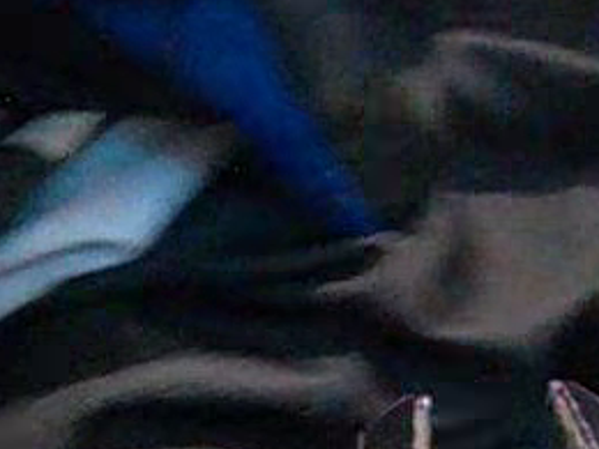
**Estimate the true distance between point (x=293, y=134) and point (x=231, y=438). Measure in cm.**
5.3

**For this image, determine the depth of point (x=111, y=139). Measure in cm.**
16.4

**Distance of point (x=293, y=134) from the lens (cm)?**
15.0

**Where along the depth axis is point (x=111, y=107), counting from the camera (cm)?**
16.3

